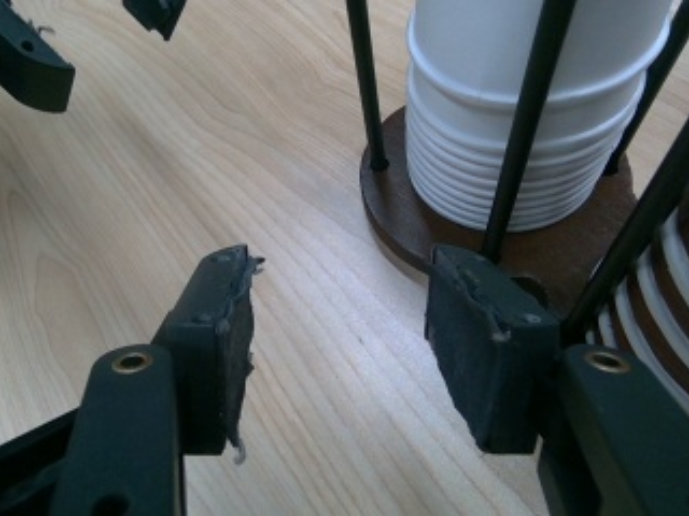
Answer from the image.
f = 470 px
Tell me how far into the scene the spot at pixel (102, 493) sits, measured from the camera. -> Roughly 0.044 m.
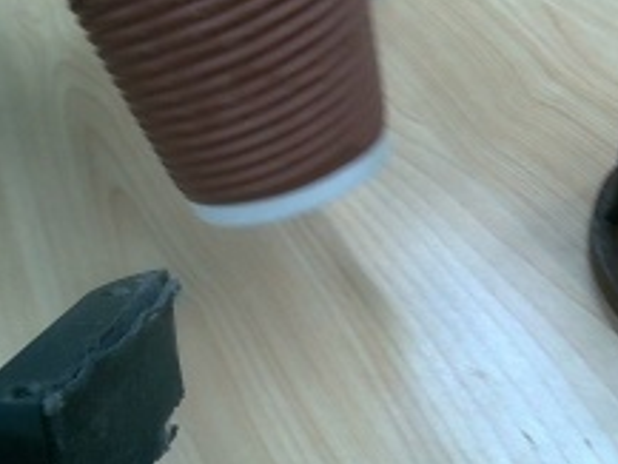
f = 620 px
Tell me how far into the scene the spot at pixel (126, 209) sits, measured from the camera. -> Roughly 0.279 m.
